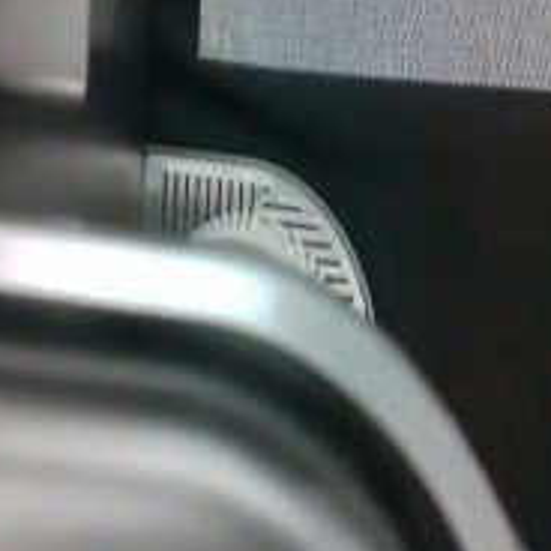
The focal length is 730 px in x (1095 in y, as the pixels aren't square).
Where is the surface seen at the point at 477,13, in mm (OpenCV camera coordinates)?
(108, -94, 396)

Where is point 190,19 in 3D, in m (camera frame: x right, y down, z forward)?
(-0.046, -0.092, 0.395)

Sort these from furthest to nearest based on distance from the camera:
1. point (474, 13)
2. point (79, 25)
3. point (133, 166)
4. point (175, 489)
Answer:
point (474, 13) > point (133, 166) > point (79, 25) > point (175, 489)

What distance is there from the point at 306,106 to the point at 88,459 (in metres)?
0.309

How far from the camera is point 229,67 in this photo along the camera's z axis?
15.63 inches

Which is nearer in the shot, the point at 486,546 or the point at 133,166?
the point at 486,546

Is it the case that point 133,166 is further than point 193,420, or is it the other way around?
point 133,166

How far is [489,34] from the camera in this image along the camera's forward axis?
396mm

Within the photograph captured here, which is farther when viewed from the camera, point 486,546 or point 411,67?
point 411,67

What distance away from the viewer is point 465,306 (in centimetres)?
40.5

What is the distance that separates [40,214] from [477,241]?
0.254 m

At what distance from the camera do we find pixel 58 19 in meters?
0.266

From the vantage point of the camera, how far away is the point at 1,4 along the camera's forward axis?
26.6cm

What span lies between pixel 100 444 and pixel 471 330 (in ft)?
1.082

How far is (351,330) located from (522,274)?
0.313m

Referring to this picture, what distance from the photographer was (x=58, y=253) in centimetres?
11.5

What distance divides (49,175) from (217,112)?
0.575 feet

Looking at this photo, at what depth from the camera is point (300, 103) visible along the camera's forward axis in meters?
0.398

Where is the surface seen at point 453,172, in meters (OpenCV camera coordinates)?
(0.097, -0.037, 0.400)

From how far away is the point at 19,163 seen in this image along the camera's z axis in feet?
0.673

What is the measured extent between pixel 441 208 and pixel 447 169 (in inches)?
0.57

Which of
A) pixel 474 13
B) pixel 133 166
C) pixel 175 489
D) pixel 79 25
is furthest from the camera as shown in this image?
pixel 474 13

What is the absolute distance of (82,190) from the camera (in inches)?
10.63
